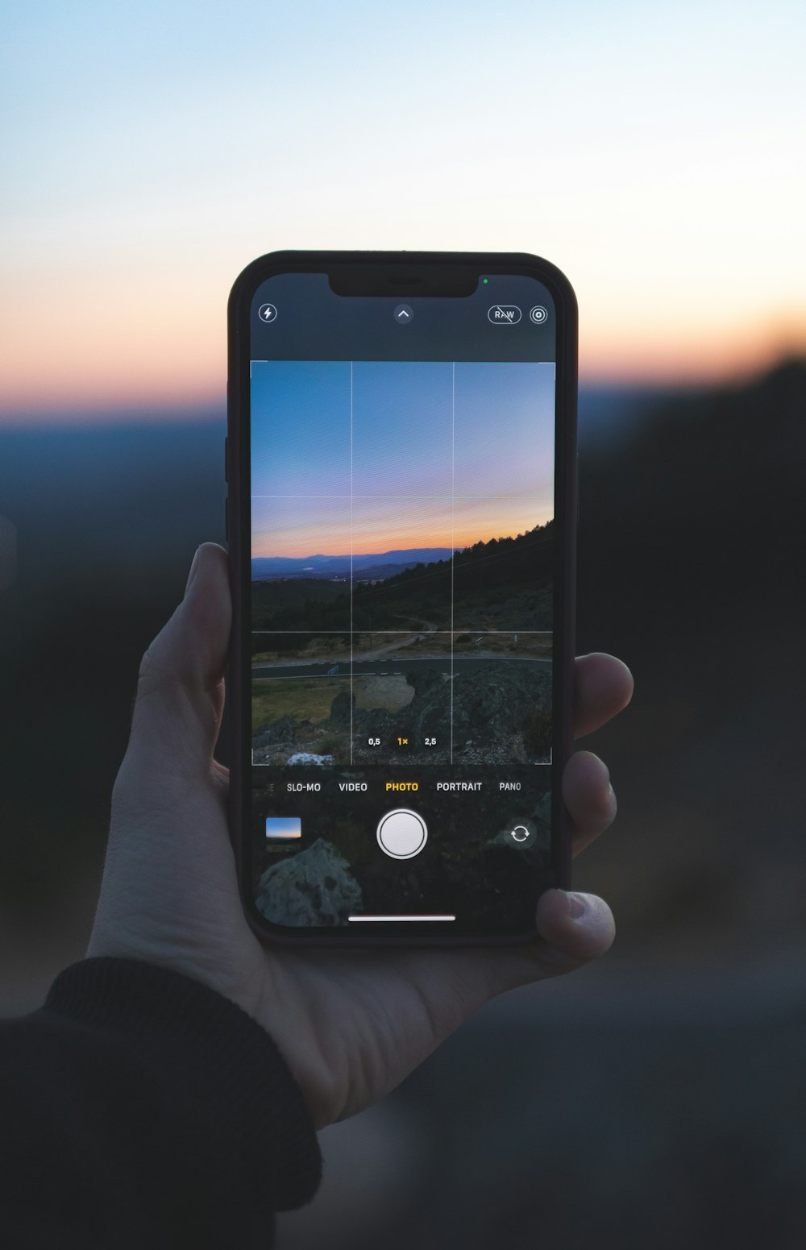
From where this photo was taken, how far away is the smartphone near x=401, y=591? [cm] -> 31.6 centimeters
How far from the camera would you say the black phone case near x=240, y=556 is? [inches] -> 12.4 inches
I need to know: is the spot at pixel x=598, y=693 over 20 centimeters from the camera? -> Yes
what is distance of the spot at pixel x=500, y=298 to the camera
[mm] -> 318 millimeters
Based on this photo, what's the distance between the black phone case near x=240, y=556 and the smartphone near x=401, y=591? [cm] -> 3.9 centimeters
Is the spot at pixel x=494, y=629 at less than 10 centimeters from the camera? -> No
